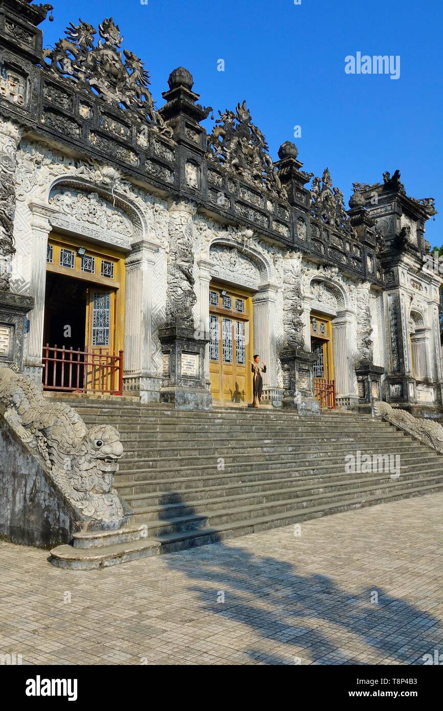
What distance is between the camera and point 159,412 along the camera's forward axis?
10.2 meters

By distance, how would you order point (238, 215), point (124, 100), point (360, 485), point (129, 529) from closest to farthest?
point (129, 529) → point (360, 485) → point (124, 100) → point (238, 215)

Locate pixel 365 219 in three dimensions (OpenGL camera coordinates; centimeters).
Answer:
(512, 484, -1972)

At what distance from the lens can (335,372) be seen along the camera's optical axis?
18766 mm

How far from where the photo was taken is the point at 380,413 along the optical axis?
17.1 metres

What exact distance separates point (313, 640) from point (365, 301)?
55.1 feet

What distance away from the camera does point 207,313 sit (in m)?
13.5

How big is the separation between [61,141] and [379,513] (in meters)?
8.43

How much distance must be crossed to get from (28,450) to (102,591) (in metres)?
2.25

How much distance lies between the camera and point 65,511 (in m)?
5.57

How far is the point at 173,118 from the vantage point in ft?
42.5

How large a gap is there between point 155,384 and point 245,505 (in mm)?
4844

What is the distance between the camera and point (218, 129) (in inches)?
571

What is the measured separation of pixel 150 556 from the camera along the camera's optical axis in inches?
217

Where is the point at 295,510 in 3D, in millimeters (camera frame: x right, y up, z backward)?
(1052, -2209, -7895)

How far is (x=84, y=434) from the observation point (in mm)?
6000

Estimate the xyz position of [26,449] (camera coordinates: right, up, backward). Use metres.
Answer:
(-2.15, -1.04, -6.12)

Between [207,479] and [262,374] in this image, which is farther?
[262,374]

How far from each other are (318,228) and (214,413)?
339 inches

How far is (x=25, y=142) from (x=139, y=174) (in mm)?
2494

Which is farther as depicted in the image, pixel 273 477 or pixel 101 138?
pixel 101 138

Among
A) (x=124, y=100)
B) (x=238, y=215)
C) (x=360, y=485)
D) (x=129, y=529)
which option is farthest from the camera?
(x=238, y=215)

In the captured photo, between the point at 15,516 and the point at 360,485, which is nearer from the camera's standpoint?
the point at 15,516
